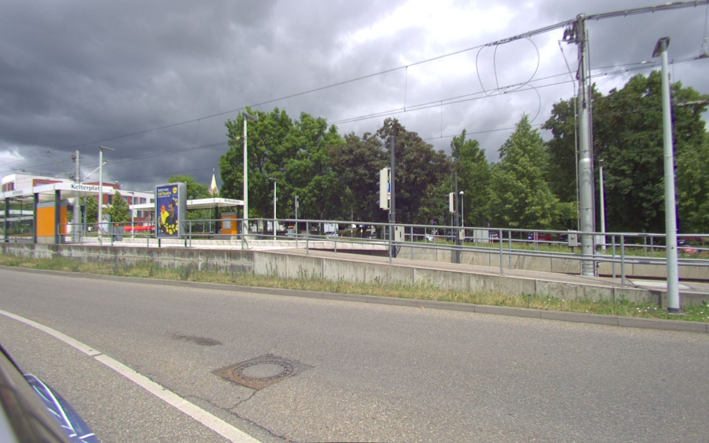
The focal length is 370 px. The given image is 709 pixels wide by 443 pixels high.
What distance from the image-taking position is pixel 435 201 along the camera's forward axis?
3161cm

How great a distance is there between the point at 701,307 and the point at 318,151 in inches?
1215

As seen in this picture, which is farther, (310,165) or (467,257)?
(310,165)

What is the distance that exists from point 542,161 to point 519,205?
3.36m

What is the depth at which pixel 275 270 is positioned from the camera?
998 cm

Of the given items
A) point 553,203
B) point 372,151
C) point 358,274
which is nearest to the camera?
point 358,274

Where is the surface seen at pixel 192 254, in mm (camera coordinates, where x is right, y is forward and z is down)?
(-5000, 11778, 1062)

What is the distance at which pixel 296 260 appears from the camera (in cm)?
964

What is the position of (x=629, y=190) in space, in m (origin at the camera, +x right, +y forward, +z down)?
(17.86, 23.51, -1.83)

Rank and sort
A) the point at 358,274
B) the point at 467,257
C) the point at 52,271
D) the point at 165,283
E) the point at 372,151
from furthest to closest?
the point at 372,151
the point at 467,257
the point at 52,271
the point at 165,283
the point at 358,274

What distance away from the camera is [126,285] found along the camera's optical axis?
33.1 feet

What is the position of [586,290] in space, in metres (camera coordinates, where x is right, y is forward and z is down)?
(4.17, 6.46, 1.19)

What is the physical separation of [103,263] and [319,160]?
19.7m

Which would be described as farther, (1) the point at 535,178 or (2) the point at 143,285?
(1) the point at 535,178

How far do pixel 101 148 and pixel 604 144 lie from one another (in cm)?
3323

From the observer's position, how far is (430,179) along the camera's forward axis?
27536 millimetres

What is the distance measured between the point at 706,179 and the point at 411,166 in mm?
16337

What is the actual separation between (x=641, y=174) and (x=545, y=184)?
22.1 feet

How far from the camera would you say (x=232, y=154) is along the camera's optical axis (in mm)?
35251

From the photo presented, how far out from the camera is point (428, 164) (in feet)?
83.1

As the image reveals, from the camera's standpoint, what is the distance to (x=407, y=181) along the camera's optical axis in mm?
28403

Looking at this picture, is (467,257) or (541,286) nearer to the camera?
(541,286)

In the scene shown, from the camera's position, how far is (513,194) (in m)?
23.5
